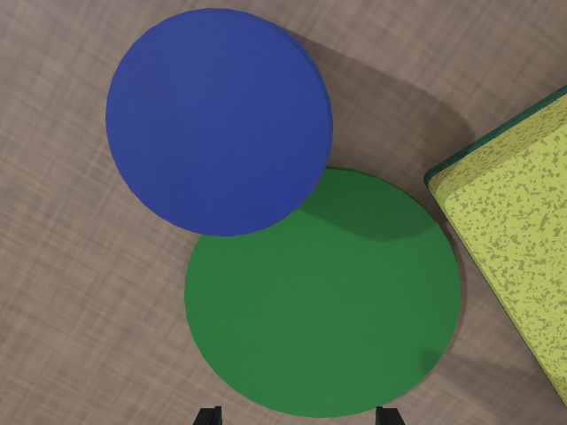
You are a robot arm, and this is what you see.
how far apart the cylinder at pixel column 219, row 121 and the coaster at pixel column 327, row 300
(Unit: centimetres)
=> about 8.8cm
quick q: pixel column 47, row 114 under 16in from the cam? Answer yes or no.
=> yes
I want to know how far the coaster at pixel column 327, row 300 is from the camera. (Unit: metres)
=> about 0.178m
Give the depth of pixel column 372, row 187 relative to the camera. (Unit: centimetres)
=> about 16.6cm
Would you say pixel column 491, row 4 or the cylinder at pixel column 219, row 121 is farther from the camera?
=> pixel column 491, row 4
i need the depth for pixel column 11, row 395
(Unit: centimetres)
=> about 19.9cm
